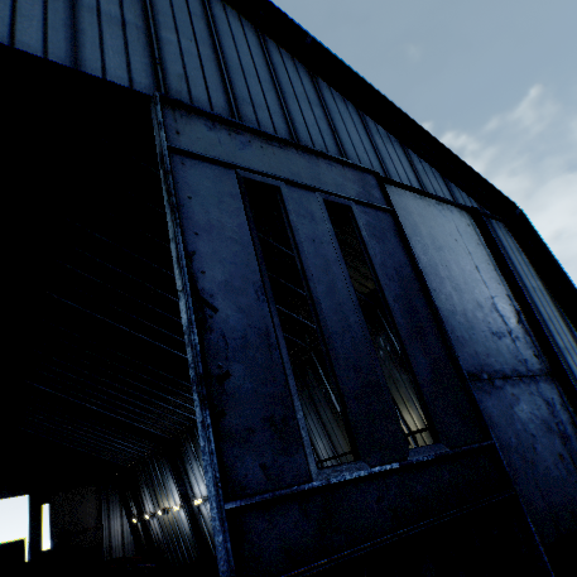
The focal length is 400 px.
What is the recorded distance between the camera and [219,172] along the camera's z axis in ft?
19.1

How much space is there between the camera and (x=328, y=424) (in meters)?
18.6

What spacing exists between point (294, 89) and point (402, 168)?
10.1 ft

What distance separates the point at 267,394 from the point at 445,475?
2771mm

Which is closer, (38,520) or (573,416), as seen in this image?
(573,416)

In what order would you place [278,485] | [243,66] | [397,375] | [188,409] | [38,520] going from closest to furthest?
[278,485] → [243,66] → [397,375] → [188,409] → [38,520]

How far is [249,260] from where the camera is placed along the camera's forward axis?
5.25 m

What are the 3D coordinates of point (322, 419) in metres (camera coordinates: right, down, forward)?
(1.59, 6.24, 18.84)

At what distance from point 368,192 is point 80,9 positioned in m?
5.49

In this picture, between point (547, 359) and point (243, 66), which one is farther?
point (547, 359)

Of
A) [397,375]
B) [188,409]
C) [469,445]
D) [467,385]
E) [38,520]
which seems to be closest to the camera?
[469,445]

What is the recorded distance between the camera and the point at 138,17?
22.8 ft

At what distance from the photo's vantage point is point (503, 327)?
340 inches

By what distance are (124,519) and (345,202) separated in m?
47.7

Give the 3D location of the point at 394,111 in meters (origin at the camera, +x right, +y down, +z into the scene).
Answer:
(2.65, -4.43, 10.70)

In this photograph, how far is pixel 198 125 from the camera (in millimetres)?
6098

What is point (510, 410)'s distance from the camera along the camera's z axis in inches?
283

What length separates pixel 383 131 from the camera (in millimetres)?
10351

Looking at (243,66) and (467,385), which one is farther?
(243,66)

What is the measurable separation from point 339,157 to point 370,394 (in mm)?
4689

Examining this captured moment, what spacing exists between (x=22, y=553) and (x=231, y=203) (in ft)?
87.9

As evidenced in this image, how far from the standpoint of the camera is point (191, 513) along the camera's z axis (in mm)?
30239

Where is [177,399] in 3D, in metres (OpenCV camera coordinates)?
(-7.33, 7.33, 25.78)
